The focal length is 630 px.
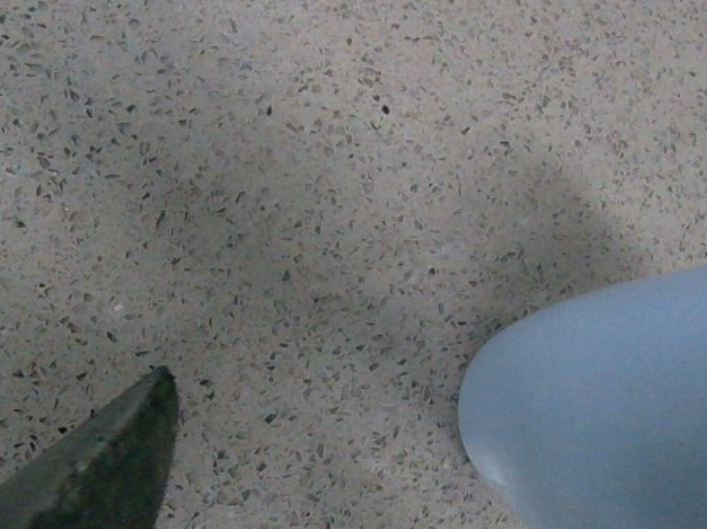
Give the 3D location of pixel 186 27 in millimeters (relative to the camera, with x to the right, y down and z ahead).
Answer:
(-44, -62, 167)

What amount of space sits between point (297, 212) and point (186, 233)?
0.030 m

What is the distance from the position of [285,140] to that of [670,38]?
154 mm

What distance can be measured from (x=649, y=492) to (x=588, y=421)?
20mm

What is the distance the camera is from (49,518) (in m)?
0.069

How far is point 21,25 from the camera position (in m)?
0.153

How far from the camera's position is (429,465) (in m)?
0.174

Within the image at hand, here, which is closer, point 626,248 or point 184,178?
point 184,178

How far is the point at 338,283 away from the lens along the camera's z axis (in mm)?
171

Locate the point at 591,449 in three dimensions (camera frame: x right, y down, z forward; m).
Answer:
(0.042, 0.033, 0.108)

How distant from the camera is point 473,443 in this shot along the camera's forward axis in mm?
163

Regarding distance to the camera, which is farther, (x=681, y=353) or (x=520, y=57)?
(x=520, y=57)

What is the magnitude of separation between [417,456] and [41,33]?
5.70 inches

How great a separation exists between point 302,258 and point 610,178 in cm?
11.1

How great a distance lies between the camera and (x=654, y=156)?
217 mm

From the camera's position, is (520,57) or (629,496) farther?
(520,57)

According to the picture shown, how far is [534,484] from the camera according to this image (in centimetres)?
12.7

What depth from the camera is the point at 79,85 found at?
156mm

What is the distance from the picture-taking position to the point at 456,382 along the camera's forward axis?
0.179m

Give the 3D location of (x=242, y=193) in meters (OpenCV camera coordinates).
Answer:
(-0.029, -0.018, 0.166)

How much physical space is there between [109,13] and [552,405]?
141 millimetres

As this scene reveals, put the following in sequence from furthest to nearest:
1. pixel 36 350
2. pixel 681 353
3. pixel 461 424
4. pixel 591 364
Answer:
pixel 461 424
pixel 36 350
pixel 591 364
pixel 681 353

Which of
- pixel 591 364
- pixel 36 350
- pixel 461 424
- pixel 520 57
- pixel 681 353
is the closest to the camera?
pixel 681 353
